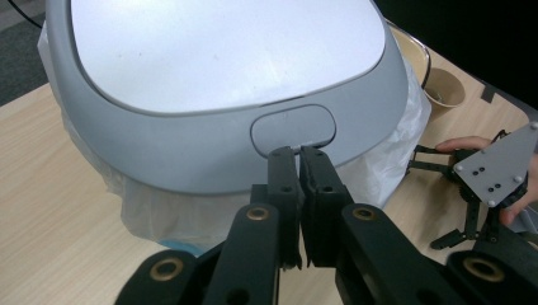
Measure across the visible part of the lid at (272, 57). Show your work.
True span ≈ 15.3 cm
Opposite edges: (79, 57), (380, 57)
Span in pixels = 380 − 79 = 301 px
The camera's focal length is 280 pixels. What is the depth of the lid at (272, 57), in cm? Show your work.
Distance from the camera = focal length × true span ÷ span in pixels = 280 × 15.3 ÷ 301 = 14.2 cm
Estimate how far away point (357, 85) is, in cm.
14.4
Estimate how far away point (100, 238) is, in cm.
32.1
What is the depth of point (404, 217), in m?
0.386
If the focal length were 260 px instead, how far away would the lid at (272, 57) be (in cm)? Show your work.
Distance from the camera = focal length × true span ÷ span in pixels = 260 × 15.3 ÷ 301 = 13.2 cm
